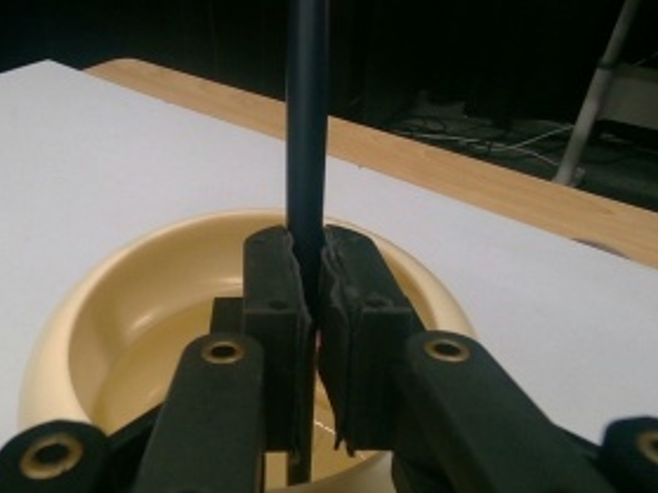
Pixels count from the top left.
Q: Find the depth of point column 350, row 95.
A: Roughly 61.4 inches
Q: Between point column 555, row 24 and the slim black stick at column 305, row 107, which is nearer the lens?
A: The slim black stick at column 305, row 107
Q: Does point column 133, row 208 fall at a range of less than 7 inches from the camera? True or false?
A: False
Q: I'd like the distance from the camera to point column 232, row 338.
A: Roughly 2.9 inches
